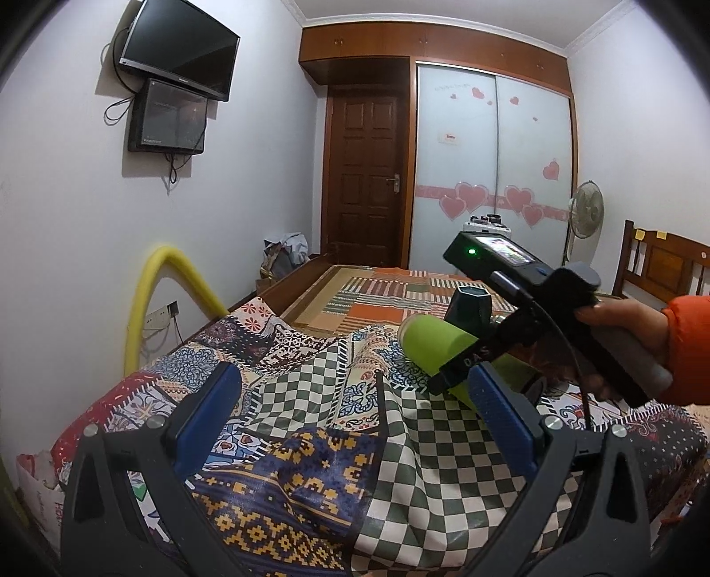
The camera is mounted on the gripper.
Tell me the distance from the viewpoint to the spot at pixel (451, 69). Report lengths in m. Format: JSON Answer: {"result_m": 1.64}
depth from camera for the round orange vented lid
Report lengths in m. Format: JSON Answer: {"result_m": null}
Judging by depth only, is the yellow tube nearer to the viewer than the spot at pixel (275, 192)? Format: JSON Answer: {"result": true}
